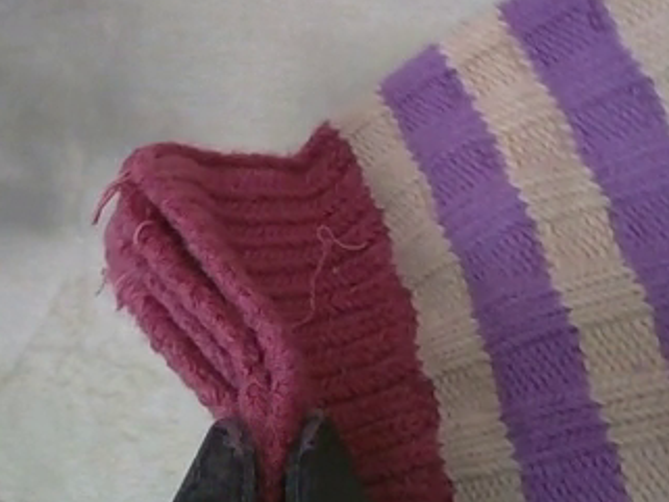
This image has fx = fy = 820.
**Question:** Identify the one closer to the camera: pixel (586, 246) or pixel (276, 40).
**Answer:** pixel (586, 246)

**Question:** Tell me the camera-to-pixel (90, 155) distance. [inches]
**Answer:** 7.2

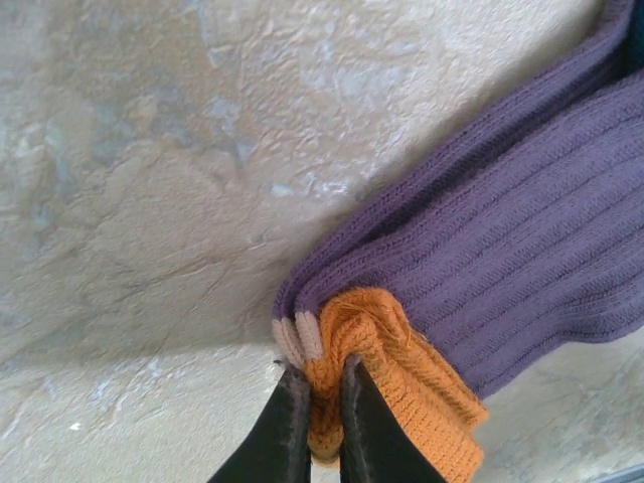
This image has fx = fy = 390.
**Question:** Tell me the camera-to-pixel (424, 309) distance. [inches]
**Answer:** 4.3

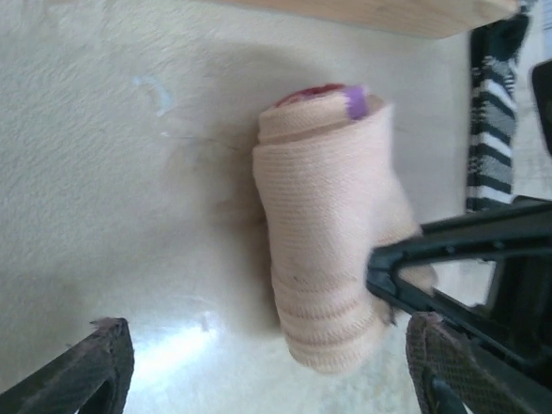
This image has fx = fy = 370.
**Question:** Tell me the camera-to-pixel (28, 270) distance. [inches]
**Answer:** 3.7

